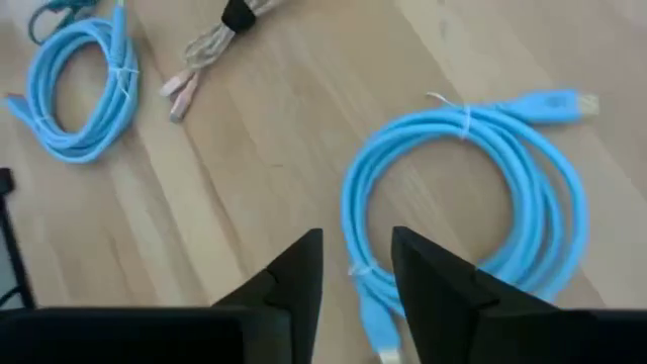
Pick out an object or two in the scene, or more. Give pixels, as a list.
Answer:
- blue cable (475, 218)
- small bundled cable (218, 46)

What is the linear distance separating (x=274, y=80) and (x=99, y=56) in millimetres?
192

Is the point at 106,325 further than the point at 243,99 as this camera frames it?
No

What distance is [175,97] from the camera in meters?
0.282

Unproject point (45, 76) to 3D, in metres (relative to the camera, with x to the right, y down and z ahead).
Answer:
(-0.272, -0.105, 0.317)

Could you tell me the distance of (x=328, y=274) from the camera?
232mm

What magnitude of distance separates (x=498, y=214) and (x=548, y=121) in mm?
62

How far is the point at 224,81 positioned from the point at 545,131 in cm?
23.3

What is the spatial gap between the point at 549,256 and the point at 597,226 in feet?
0.105

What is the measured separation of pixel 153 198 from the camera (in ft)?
0.929

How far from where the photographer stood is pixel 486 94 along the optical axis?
0.681 feet

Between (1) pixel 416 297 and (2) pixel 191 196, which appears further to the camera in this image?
(2) pixel 191 196

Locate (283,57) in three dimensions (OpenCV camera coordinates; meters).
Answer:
(-0.032, -0.098, 0.254)

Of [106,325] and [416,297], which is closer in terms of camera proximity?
[106,325]

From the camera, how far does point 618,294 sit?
0.180 m

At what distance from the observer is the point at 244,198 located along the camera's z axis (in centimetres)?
25.6

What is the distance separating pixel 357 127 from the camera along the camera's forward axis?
0.232m

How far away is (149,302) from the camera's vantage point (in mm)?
277
